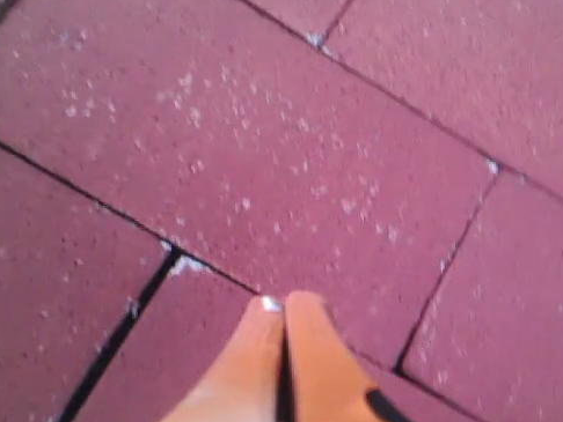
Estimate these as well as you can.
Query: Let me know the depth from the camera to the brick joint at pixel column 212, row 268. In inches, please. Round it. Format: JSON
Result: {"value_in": 10}
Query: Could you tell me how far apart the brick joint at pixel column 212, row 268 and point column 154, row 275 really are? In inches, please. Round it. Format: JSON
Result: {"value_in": 1}
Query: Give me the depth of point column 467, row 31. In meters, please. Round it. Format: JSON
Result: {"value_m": 0.29}
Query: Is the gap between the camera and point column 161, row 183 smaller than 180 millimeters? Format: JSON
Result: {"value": false}
